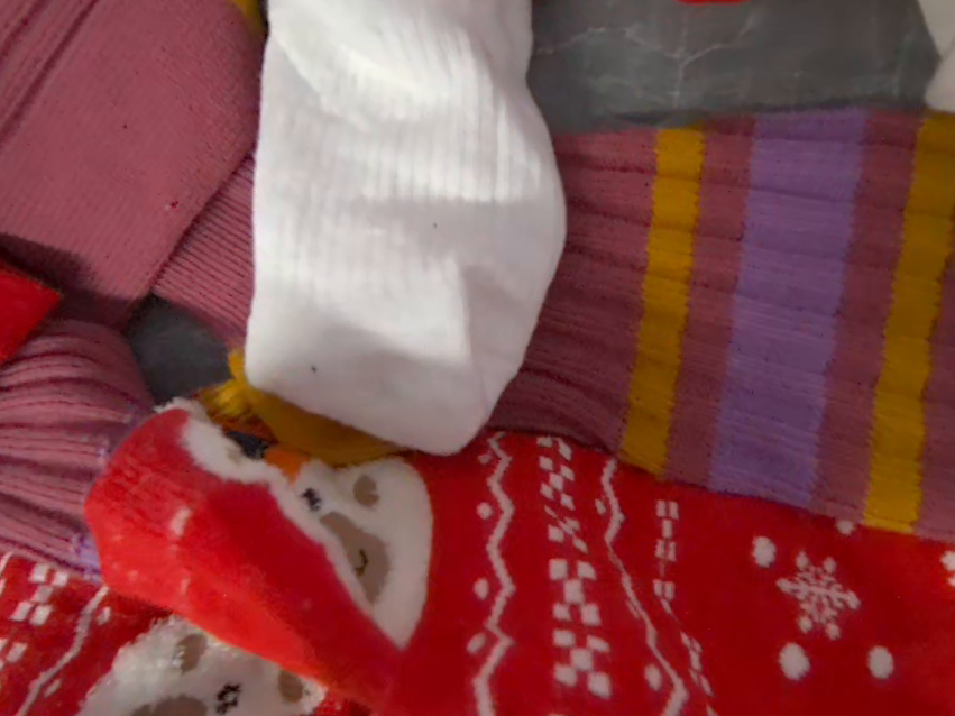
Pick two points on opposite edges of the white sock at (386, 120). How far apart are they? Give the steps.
Physical span ~ 5.7 cm
Edge pixels: (259, 139), (531, 99)
Span in the image = sqrt((531 - 259)**2 + (139 - 99)**2) = 275 px
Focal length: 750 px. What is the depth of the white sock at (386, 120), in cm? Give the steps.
Depth = focal length * physical span / span in the image = 750 * 5.7 / 275 = 15.5 cm
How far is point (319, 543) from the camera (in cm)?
11.7
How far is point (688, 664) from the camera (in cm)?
13.4
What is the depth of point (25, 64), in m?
0.17
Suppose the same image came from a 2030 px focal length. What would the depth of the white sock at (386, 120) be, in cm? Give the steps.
Depth = focal length * physical span / span in the image = 2030 * 5.7 / 275 = 42.1 cm
